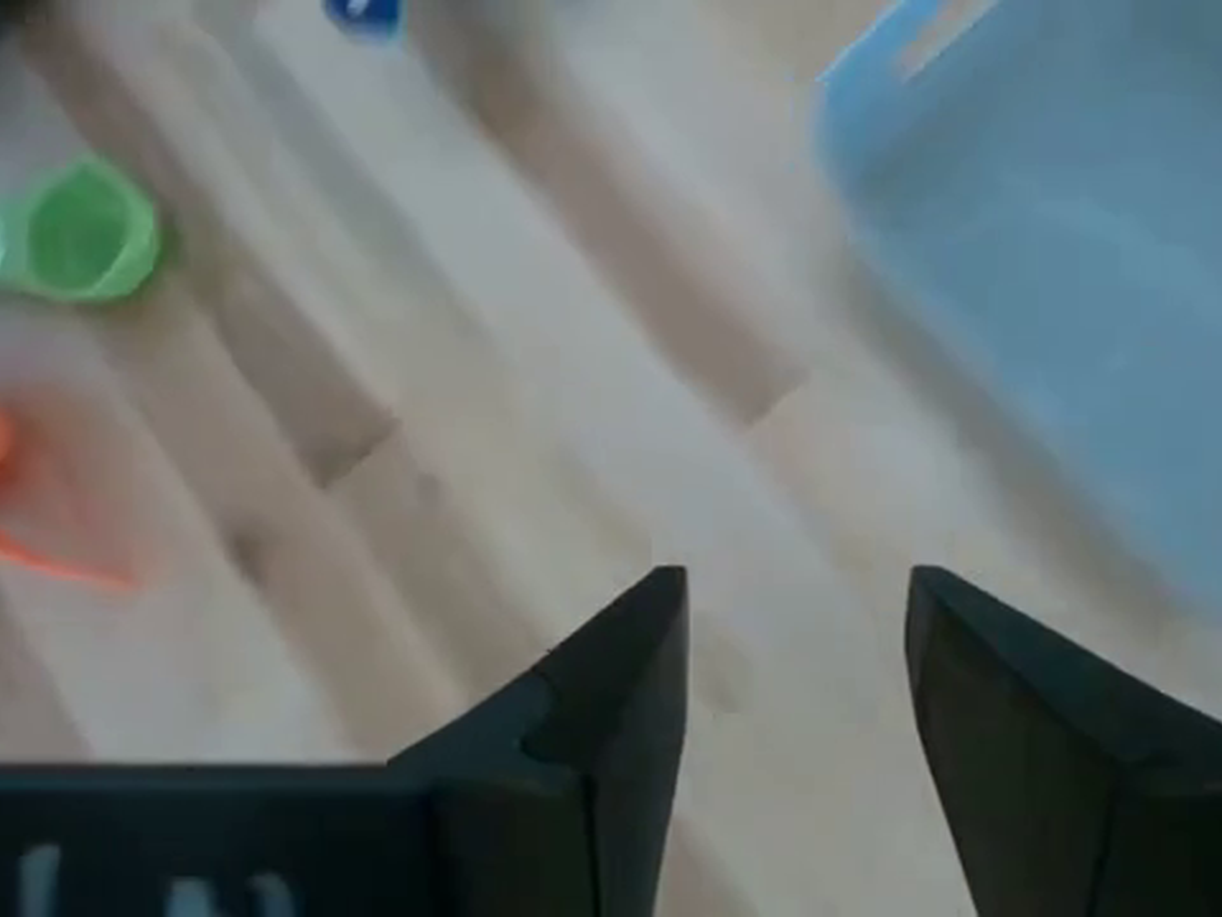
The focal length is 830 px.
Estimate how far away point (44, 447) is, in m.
0.325
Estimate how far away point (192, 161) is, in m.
0.331
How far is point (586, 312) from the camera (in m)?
0.294
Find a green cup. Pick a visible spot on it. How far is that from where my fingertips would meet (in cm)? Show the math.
Where the fingertips would meet: at (800, 604), depth ≈ 10.9 cm
Green cup: at (59, 240), depth ≈ 32.0 cm
Forward = object depth - fingertip depth = 32.0 - 10.9 = 21.1 cm
Right of the fingertips ≈ -26.9 cm
Down from the fingertips ≈ -10.5 cm
Total distance = sqrt(forward^2 + right^2 + down^2) = sqrt(21.1^2 + (-26.9)^2 + (-10.5)^2) = 35.8 cm
